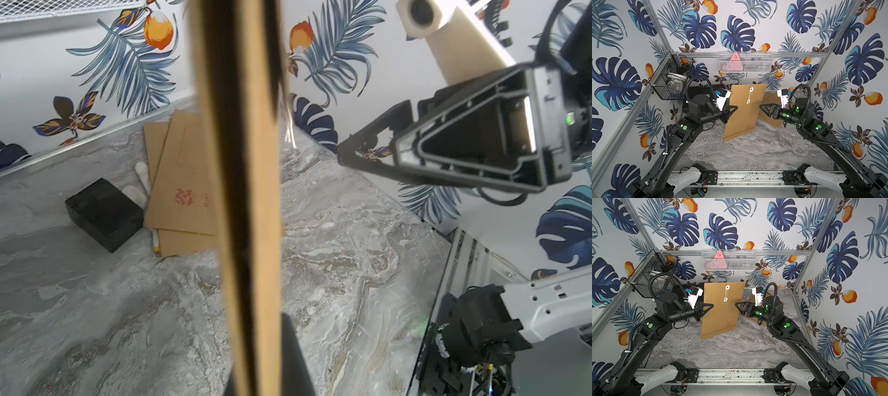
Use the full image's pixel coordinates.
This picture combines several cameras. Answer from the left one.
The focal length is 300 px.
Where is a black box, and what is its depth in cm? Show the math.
Location: (106, 214)
Endpoints: (79, 191), (131, 235)
Size in the image = sqrt((131 - 79)**2 + (235 - 191)**2) = 68 px
True size ~ 10.9 cm
Distance from the camera = focal length * true size / size in the image = 300 * 10.9 / 68 = 48.1 cm
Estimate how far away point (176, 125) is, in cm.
72.4
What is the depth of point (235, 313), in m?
0.07
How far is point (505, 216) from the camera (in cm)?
68.6
